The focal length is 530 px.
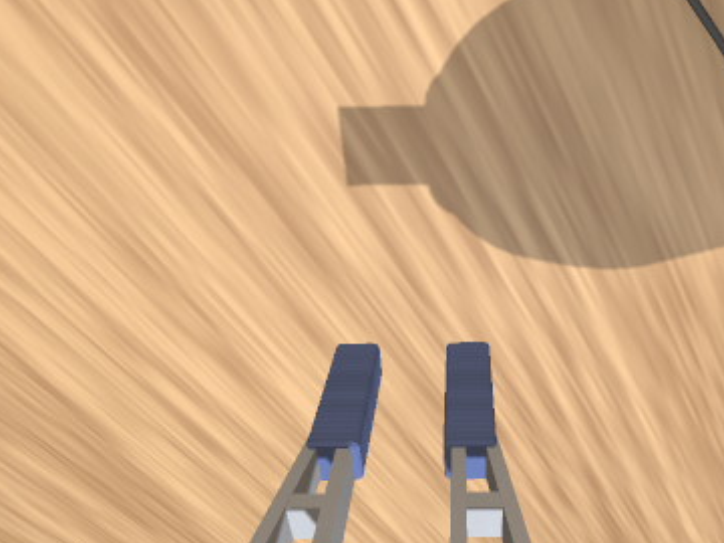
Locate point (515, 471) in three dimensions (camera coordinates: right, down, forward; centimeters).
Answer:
(8.8, 11.0, 29.2)

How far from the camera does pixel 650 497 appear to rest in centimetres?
28.9

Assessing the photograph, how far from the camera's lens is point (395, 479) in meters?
0.309

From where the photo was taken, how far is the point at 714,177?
0.605 ft

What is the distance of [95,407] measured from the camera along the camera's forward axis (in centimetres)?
30.7

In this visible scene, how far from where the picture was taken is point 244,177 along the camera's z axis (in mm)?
220

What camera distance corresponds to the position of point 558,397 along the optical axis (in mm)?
258

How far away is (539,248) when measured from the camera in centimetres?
21.4

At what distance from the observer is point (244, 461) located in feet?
1.037

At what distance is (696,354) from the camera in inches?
9.10
